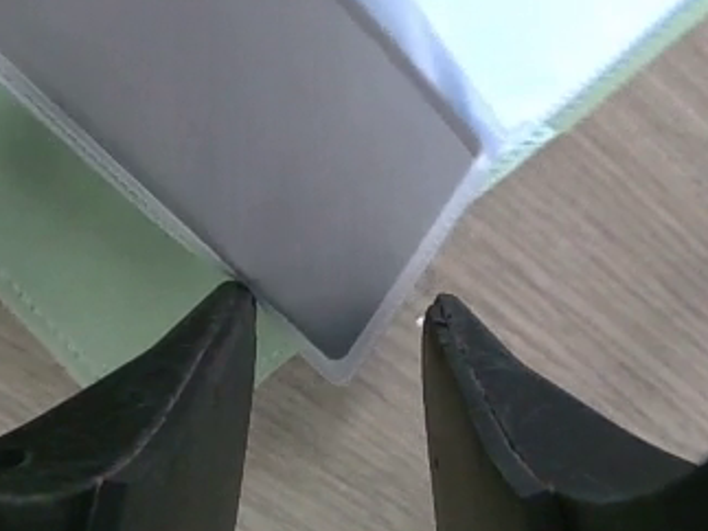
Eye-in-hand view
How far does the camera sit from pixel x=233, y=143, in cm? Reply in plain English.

Relative to the camera, pixel x=233, y=143 sits at a depth of 15 cm.

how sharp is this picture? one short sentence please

it's a bit soft and blurry, with not much fine detail.

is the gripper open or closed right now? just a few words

open, with a gap between the fingers

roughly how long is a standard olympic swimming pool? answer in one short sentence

an olympic swimming pool is 50 metres long.

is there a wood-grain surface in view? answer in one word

yes

